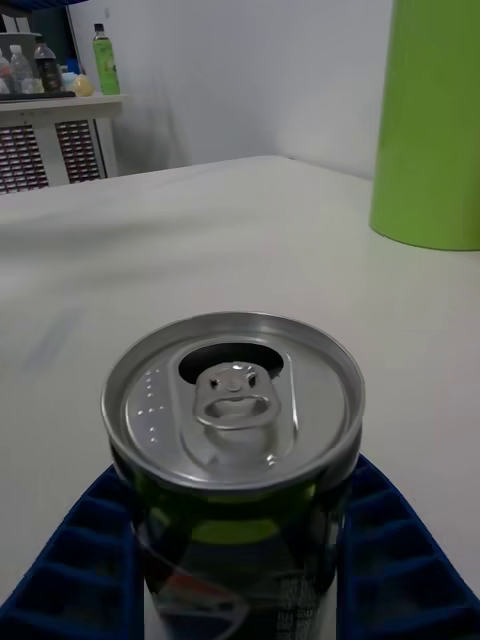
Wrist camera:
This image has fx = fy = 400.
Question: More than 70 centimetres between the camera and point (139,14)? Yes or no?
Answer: yes

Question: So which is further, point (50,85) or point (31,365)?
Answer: point (50,85)

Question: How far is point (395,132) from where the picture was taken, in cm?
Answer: 36.6 centimetres

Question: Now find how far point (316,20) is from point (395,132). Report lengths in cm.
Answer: 42.4 centimetres

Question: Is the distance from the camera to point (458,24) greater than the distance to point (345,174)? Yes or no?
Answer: no

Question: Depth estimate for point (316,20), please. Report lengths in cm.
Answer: 64.2 centimetres

